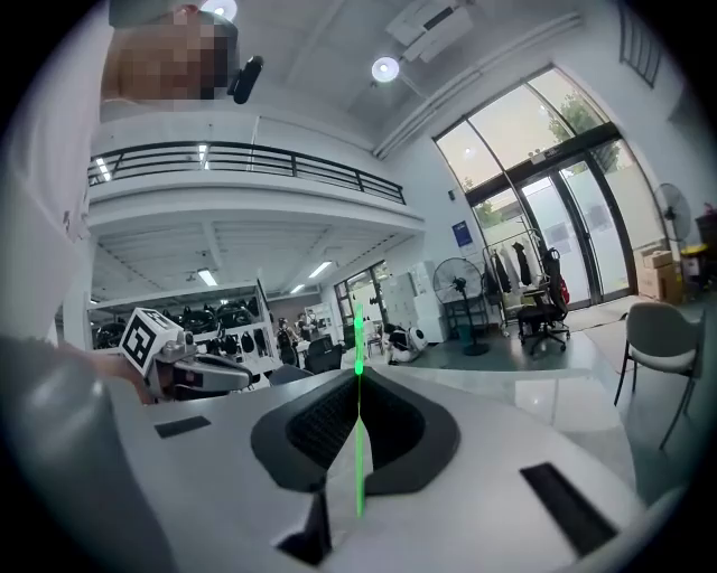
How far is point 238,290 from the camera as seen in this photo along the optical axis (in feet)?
5.175

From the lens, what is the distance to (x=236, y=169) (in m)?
1.744

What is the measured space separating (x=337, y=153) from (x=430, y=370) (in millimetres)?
3956

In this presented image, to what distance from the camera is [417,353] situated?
2685mm

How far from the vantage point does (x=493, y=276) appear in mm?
2499

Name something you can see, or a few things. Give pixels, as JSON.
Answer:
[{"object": "star stick", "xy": [360, 449]}]

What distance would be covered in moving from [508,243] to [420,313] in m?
2.043

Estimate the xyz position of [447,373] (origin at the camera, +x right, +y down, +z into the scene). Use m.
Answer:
(0.368, 0.372, 0.612)

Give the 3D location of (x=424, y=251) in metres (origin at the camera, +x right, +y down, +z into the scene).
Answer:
(1.416, -0.717, 3.529)

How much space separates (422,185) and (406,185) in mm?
454

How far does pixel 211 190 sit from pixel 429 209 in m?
3.706

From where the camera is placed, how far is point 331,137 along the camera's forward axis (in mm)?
3042

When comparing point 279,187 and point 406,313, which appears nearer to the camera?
point 279,187

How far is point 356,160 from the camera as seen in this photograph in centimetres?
327.6

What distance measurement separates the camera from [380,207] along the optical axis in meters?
2.680

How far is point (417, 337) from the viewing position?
104.17 inches

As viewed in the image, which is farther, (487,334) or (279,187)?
(487,334)

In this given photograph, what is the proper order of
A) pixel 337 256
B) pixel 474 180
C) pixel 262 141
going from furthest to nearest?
pixel 337 256
pixel 474 180
pixel 262 141
